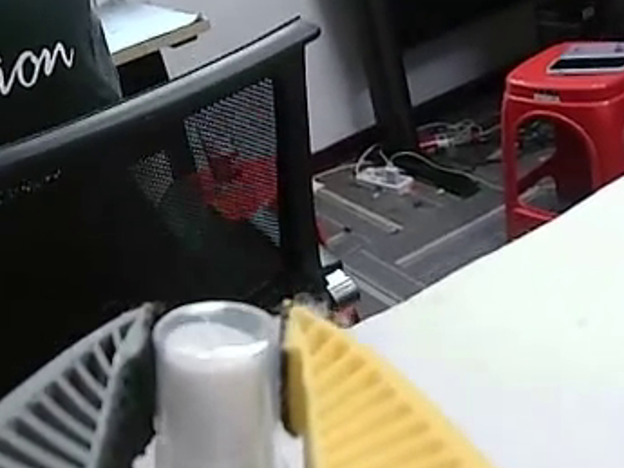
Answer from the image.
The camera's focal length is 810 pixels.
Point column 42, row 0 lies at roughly 79.5 centimeters from the camera.
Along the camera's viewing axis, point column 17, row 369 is 71.2 centimeters out.
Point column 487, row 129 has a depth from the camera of 239.4 centimeters.
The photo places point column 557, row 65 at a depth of 166.0 centimeters.
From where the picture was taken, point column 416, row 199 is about 213.4 centimeters away.
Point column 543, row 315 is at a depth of 54.3 centimeters.
